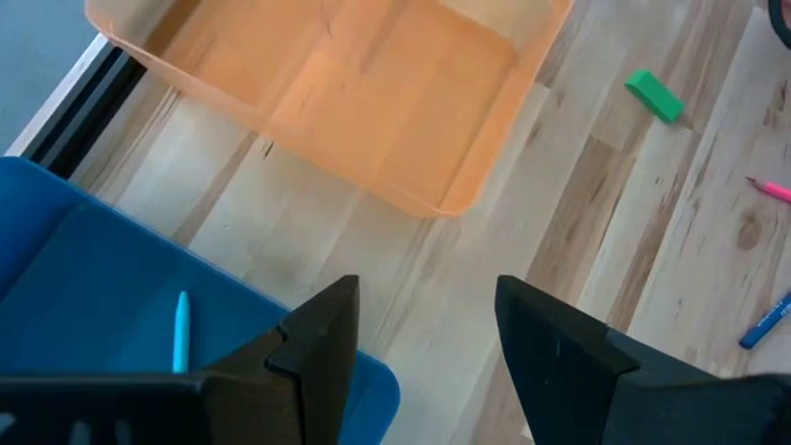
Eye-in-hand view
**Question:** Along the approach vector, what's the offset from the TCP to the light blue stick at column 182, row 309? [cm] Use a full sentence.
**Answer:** To be level with the light blue stick at column 182, row 309, the gripper must still advance 13.2 cm.

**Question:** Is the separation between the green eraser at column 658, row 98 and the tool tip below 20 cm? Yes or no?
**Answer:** No

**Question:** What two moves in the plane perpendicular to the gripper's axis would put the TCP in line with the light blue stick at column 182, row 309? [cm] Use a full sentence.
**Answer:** The sideways and vertical offset from the gripper's axis to the light blue stick at column 182, row 309 is 15.4 cm left and 8.6 cm down.

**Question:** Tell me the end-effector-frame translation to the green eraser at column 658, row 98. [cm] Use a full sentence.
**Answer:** In the end effector's frame, the offset from the fingertips to the green eraser at column 658, row 98 is 20.4 cm right, 4.3 cm up and 24.9 cm forward.

